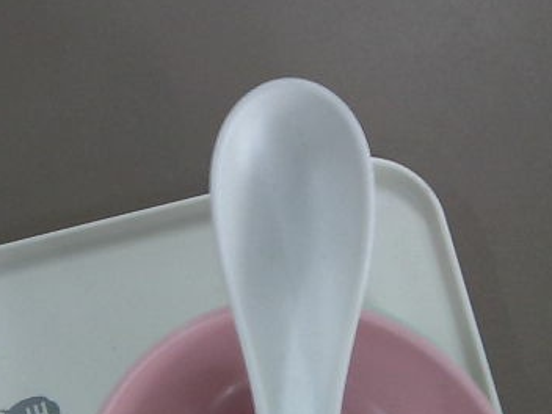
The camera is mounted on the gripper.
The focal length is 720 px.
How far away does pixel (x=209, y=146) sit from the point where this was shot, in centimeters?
approximately 35.1 cm

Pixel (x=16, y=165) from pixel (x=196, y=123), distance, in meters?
approximately 0.094 m

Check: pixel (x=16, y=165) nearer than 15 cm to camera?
no

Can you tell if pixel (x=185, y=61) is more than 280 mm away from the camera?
yes

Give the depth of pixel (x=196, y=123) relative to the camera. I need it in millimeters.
approximately 353 mm

